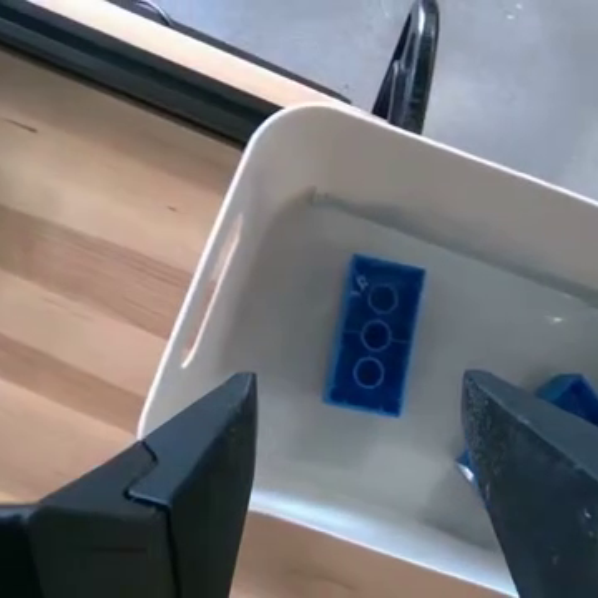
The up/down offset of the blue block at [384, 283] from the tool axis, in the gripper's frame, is 0.021 metres down.
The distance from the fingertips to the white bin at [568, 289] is 0.188 metres.
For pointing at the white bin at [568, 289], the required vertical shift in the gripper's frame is down.
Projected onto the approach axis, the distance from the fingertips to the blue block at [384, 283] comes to 0.132 metres.
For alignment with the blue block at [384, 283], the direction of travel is right.
